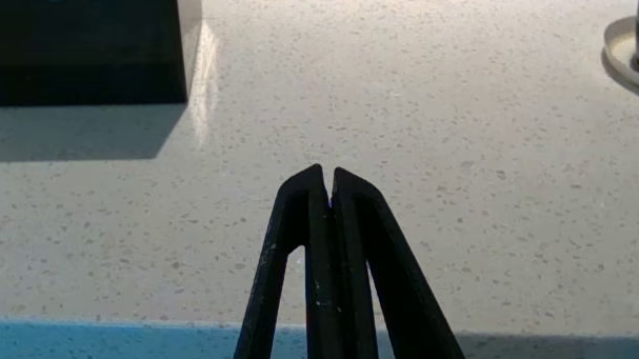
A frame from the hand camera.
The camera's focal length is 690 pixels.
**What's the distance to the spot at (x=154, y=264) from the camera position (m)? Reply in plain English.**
The spot at (x=154, y=264) sits about 0.346m away.

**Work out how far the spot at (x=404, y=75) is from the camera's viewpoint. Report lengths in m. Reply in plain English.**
I'd say 0.488m.

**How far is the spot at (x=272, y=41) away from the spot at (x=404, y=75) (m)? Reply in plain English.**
Close to 0.107m.

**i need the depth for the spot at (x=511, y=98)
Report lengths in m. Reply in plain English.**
About 0.466m.

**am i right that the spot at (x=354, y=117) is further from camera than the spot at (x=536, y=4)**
No

